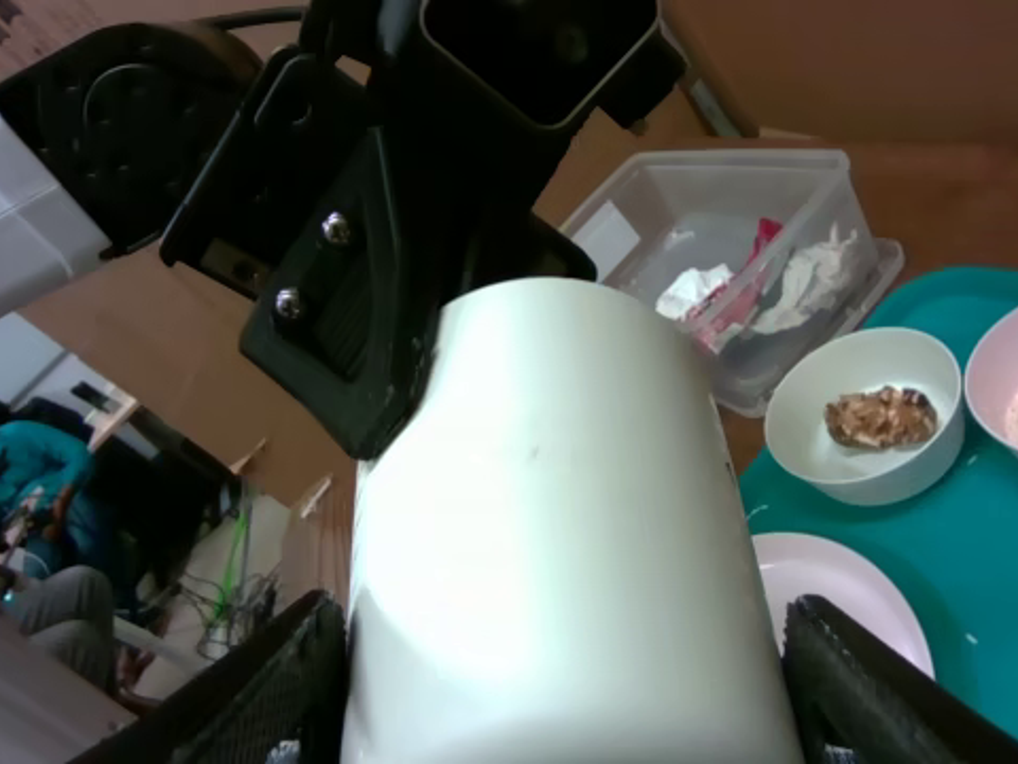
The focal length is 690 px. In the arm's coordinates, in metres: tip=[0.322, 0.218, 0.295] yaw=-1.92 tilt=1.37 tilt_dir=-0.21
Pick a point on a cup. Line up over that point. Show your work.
Cup: pixel (552, 489)
Going straight down, the gripper lands at: (563, 630)
Gap right in the image ≈ 0.009 m
Gap up in the image ≈ 0.010 m
Image right, in the arm's axes = (cos(yaw), sin(yaw)) = (cos(-1.92), sin(-1.92)) = (-0.342, -0.940)
Image up, in the arm's axes = (-sin(yaw), cos(yaw)) = (0.940, -0.342)
Move = gap right * image right + gap up * image up = 0.009 * (-0.342, -0.940) + 0.010 * (0.940, -0.342) = (0.006, -0.012) m
Goal = tip + move = (0.322, 0.218) + (0.006, -0.012) = (0.328, 0.206) m
Distance to move = sqrt(0.006^2 + (-0.012)^2) = 0.013 m
Lined up to begin with (within 0.02 m)? 0.013 < 0.02, so yes
